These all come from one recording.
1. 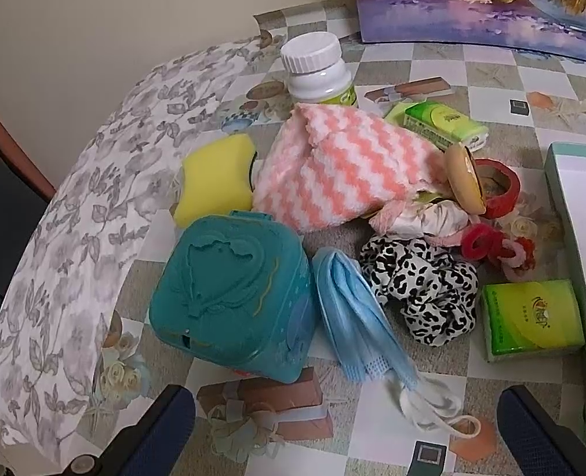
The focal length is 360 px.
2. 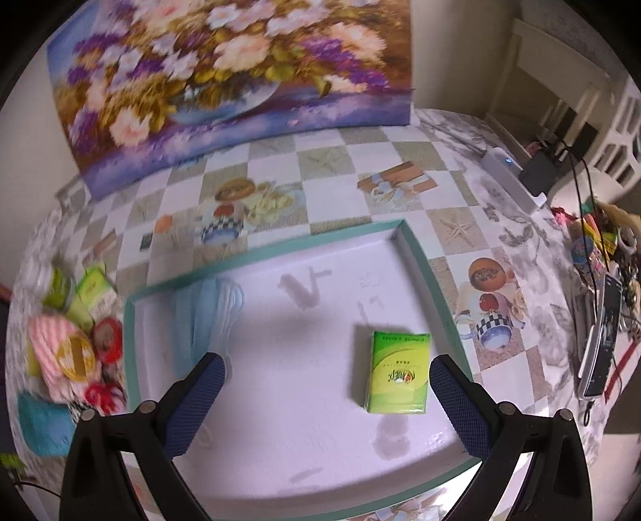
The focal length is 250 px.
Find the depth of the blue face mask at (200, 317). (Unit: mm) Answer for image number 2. 190mm
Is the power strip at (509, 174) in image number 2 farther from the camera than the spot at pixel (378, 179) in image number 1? yep
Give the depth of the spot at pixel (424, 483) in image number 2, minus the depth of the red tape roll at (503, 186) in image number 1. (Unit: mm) -112mm
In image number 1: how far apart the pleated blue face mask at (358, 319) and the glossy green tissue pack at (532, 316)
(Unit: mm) 107mm
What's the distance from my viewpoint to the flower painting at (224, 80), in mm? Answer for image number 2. 231mm
